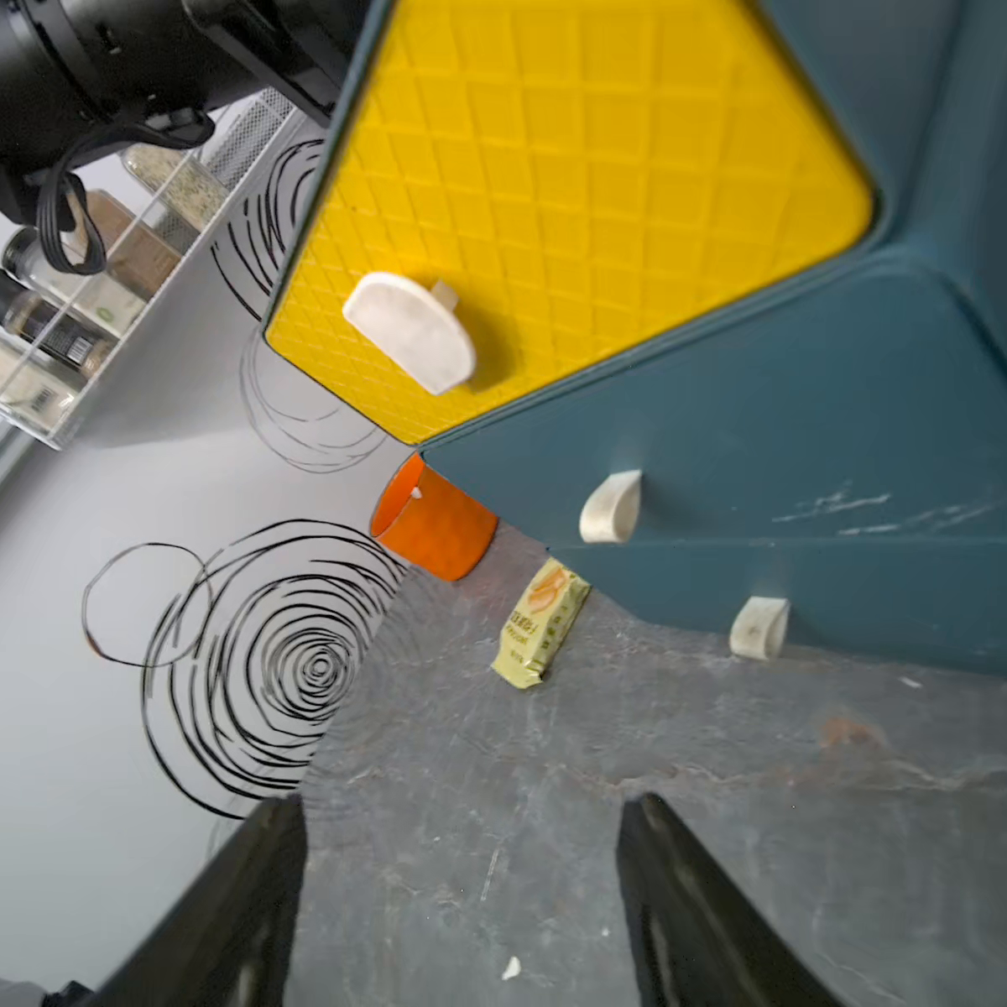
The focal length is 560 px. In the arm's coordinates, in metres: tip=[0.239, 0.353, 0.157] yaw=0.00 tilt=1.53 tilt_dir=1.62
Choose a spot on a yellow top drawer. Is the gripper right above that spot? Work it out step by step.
Yellow top drawer: at (586, 173)
Spot straight below the gripper: below the picture
Gap right in the picture: about 0.082 m
Gap up in the picture: about 0.045 m
Picture right, in the arm's axes = (cos(yaw), sin(yaw)) = (cos(0.00), sin(0.00)) = (1.000, 0.000)
Picture up, in the arm's axes = (-sin(yaw), cos(yaw)) = (0.000, 1.000)
Move = gap right * picture right + gap up * picture up = 0.082 * (1.000, 0.000) + 0.045 * (0.000, 1.000) = (0.082, 0.045) m
Target = tip + move = (0.239, 0.353) + (0.082, 0.045) = (0.321, 0.398) m
Length of the move = sqrt(0.082^2 + 0.045^2) = 0.094 m
Lined up (within 0.02 m)? 0.094 >= 0.02, so no
